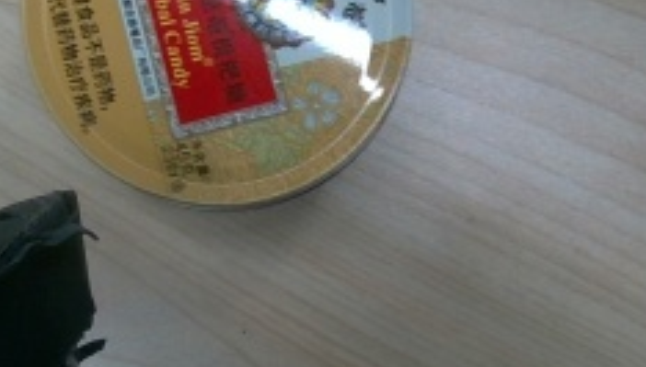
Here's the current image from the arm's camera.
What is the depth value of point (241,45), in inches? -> ~4.2 in
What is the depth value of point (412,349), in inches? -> ~5.2 in
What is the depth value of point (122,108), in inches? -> ~4.1 in
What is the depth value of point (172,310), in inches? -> ~5.1 in
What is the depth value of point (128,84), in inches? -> ~4.1 in
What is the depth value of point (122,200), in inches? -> ~5.1 in
